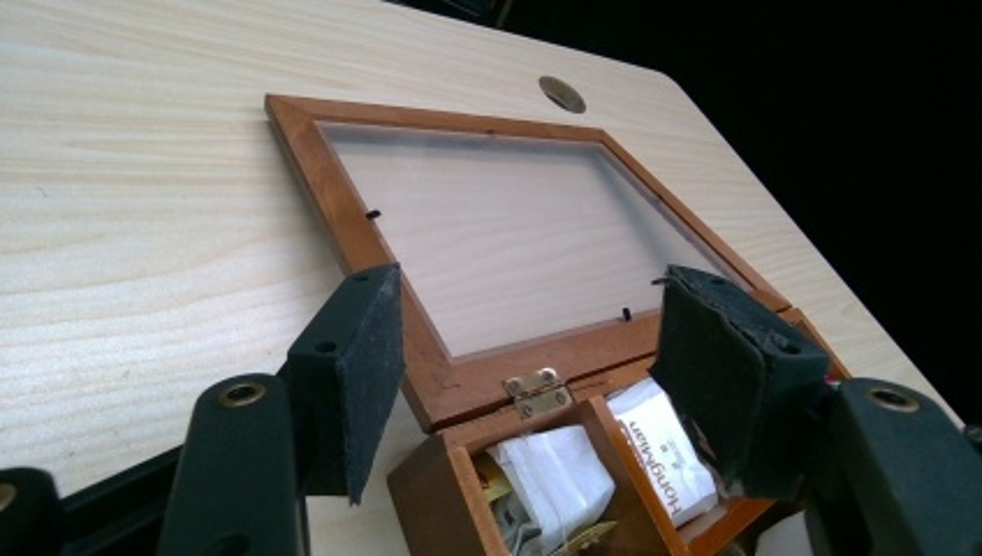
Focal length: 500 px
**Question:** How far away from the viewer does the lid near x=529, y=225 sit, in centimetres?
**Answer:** About 30.2 cm.

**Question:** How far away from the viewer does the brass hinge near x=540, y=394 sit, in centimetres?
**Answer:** About 17.7 cm.

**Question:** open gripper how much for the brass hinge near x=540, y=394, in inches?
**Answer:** Around 0.6 in, I'd say.

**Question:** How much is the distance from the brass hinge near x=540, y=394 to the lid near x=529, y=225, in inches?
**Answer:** Close to 5.7 in.

